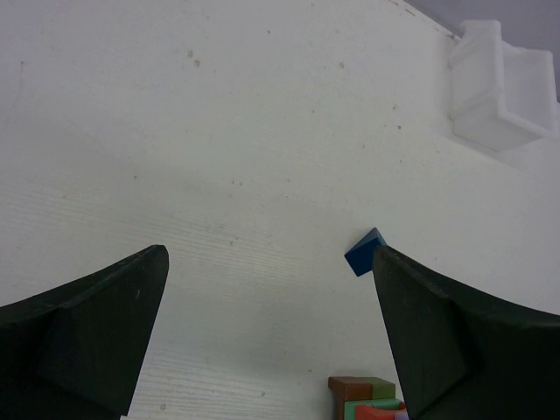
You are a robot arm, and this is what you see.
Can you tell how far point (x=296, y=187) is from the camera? 36 centimeters
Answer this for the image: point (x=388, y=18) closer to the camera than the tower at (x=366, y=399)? No
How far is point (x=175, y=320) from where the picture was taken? 28 centimeters
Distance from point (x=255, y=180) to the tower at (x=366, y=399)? 23 centimeters
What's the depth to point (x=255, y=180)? 34 centimeters
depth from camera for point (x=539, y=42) 55 centimeters
